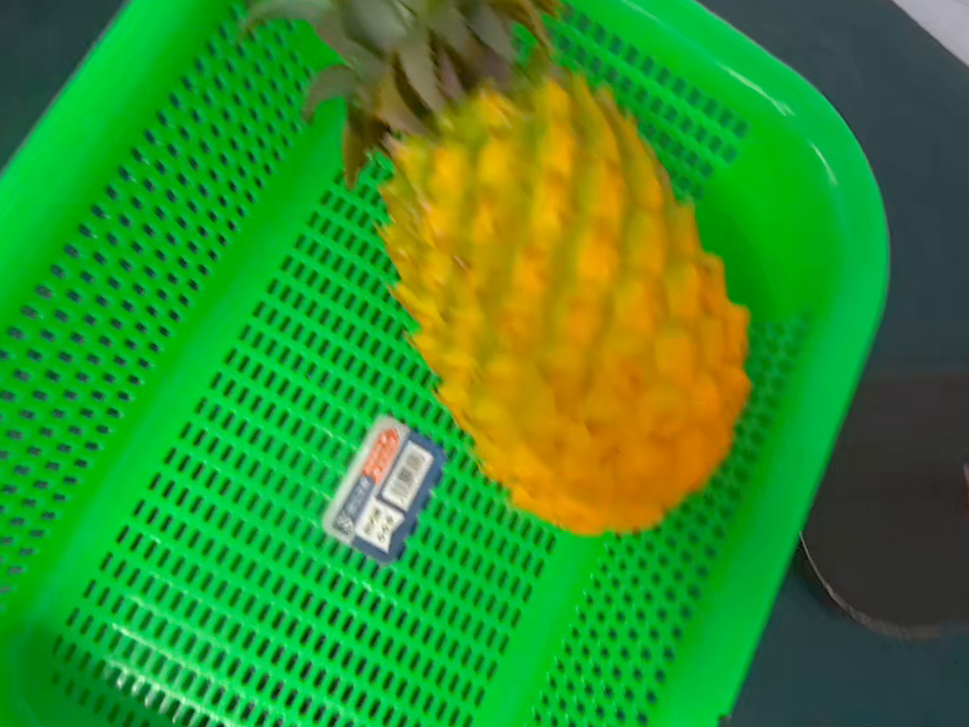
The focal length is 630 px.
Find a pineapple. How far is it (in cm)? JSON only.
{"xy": [567, 312], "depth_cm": 19.0}
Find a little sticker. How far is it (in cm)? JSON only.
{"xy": [384, 489], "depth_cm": 28.8}
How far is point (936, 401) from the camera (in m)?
0.332
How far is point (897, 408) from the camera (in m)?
0.328
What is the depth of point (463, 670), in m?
0.285
